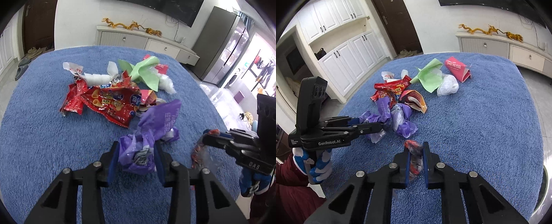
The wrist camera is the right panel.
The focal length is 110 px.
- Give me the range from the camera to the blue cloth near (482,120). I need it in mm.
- around 140 mm
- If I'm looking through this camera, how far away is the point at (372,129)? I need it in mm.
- around 166 mm
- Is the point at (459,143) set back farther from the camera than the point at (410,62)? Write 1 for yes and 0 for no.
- 0
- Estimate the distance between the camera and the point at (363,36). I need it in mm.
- around 1463 mm
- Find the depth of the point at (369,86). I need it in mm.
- around 371 mm
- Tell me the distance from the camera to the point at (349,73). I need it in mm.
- around 1511 mm
